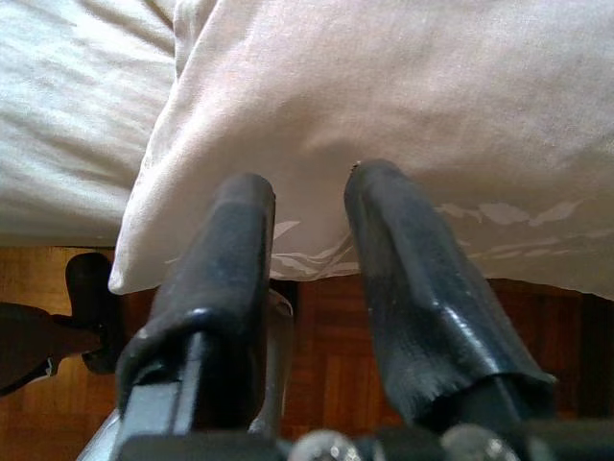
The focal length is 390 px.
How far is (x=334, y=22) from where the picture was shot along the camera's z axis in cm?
12.7

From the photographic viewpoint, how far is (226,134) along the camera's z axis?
0.152m

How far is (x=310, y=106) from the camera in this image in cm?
13.7

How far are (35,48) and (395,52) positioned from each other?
22.1cm

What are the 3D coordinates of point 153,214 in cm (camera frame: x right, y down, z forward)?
(-7.4, -0.6, 18.7)

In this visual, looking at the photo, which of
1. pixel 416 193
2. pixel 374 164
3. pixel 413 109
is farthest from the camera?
pixel 413 109

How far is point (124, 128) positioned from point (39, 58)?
65 millimetres

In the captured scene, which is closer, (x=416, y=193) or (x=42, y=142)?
(x=416, y=193)

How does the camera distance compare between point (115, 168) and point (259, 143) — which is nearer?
point (259, 143)

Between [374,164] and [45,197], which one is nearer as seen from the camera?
[374,164]

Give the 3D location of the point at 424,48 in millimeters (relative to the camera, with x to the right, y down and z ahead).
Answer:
(40, -59, 126)

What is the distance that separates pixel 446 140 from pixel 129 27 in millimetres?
199

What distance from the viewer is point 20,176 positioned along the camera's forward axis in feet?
0.779

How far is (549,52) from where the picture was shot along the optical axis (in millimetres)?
124

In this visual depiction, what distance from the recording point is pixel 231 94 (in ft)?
0.469

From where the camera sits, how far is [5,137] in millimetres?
230

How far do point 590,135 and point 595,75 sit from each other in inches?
0.80

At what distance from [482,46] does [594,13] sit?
1.42 inches

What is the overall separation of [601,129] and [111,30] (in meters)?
0.252

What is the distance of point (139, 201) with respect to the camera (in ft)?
0.634

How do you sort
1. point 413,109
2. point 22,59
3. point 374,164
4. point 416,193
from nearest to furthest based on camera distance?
point 416,193 → point 374,164 → point 413,109 → point 22,59

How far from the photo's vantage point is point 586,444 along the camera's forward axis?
0.172 ft

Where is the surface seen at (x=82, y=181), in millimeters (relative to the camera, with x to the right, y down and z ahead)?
(-137, -28, 235)
